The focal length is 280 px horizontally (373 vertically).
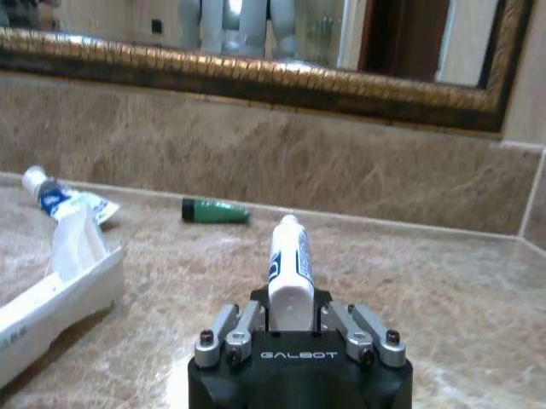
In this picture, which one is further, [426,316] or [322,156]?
[322,156]

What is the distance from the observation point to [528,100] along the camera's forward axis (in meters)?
0.45

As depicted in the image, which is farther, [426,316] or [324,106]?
[324,106]

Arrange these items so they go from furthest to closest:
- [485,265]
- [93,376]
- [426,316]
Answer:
1. [485,265]
2. [426,316]
3. [93,376]

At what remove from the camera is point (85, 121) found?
455mm

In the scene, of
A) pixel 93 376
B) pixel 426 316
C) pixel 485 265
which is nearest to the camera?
pixel 93 376

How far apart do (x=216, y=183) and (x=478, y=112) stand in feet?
1.42

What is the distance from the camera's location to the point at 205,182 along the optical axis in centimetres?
47.4

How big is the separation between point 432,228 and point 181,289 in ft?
1.39

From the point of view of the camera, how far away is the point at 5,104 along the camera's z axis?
0.45 metres

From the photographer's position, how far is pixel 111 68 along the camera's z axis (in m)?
0.43

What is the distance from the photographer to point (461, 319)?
278 mm

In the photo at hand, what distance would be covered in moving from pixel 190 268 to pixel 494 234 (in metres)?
0.51

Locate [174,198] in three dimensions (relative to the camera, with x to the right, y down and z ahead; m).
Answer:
(-0.171, -0.015, 0.463)

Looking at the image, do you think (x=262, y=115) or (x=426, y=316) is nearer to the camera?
(x=426, y=316)

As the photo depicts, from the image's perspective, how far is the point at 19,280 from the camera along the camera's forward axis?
0.26 meters

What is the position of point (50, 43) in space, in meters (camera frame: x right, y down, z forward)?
(-0.343, -0.191, 0.417)

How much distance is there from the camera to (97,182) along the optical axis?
477mm

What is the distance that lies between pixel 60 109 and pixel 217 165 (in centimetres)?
26.7

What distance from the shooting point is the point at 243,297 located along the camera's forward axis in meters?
0.28

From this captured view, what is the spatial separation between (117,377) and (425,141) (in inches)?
18.63

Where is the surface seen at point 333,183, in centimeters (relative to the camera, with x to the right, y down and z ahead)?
(9.7, -3.4, 47.0)

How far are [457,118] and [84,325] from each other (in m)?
0.53
